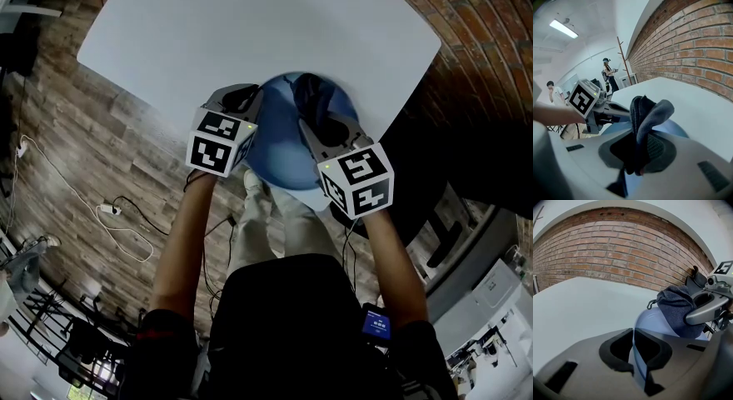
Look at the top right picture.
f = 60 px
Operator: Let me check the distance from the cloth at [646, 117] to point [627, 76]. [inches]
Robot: 81.6 in
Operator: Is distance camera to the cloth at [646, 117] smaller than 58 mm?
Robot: no
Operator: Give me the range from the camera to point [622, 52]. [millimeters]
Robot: 1089 mm
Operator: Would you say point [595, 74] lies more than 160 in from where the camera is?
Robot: no
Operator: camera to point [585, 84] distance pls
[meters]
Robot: 0.116 m
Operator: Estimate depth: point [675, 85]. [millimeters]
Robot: 378 mm
